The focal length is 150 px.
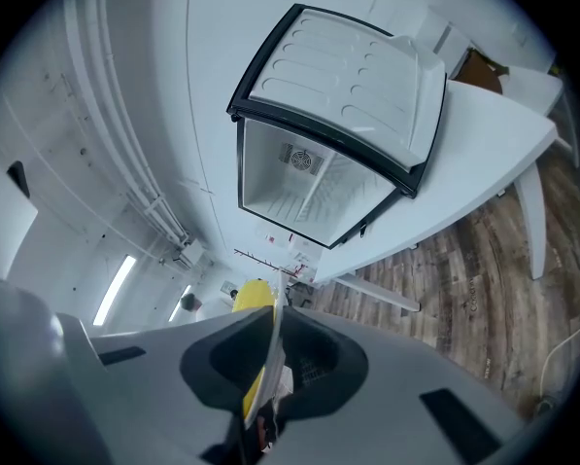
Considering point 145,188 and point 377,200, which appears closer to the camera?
point 377,200

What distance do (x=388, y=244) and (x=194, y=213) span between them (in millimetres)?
2992

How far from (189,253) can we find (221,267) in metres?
1.711

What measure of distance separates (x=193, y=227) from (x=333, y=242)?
11.268 feet

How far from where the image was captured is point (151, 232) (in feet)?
7.528

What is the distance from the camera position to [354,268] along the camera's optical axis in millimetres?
474

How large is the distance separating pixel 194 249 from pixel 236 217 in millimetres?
2023

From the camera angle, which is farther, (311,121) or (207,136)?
(207,136)

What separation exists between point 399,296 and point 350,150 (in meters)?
0.887

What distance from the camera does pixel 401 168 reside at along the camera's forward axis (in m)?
0.265

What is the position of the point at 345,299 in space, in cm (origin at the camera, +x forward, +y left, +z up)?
(159.9, -65.8, -77.6)

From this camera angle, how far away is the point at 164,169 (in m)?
1.648

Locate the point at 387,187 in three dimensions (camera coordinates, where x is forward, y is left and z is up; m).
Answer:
(0.351, -0.260, 0.120)

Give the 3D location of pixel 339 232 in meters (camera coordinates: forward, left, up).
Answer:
(0.572, -0.196, 0.002)

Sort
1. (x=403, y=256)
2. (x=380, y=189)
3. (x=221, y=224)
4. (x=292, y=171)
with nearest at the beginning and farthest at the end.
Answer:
(x=380, y=189) → (x=292, y=171) → (x=403, y=256) → (x=221, y=224)

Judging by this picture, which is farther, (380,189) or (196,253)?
(196,253)

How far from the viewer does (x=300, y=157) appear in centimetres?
55.5

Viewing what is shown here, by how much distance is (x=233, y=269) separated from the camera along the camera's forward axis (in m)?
4.654

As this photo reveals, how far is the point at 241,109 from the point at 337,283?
6.874ft

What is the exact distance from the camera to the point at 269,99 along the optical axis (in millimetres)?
239

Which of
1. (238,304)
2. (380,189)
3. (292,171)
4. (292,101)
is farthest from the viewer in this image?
(292,171)

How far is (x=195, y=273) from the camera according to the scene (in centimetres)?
406.3

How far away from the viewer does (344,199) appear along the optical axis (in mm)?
644
